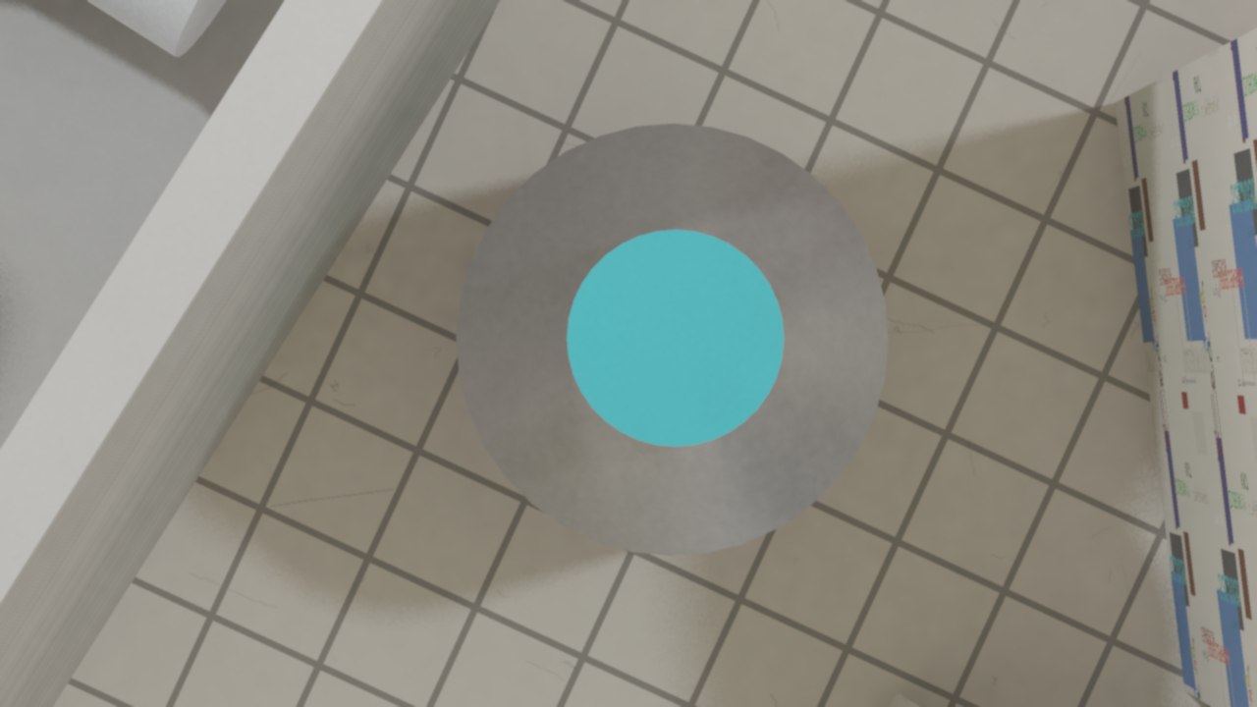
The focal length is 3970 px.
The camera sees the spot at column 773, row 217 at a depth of 577 millimetres.
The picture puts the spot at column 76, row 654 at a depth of 660 millimetres.
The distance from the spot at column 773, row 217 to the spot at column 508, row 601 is 127 millimetres.
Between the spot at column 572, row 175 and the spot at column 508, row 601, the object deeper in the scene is the spot at column 508, row 601.
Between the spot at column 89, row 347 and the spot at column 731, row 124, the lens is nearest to the spot at column 89, row 347.
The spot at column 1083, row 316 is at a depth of 679 millimetres.
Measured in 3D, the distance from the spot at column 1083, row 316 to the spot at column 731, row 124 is 69 millimetres.
